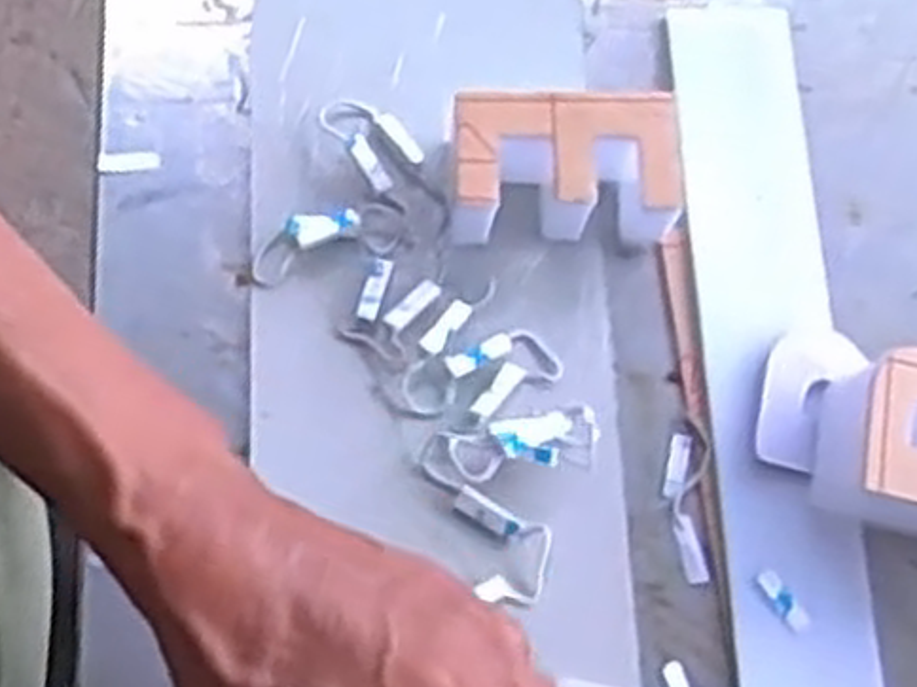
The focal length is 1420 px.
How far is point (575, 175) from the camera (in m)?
0.52
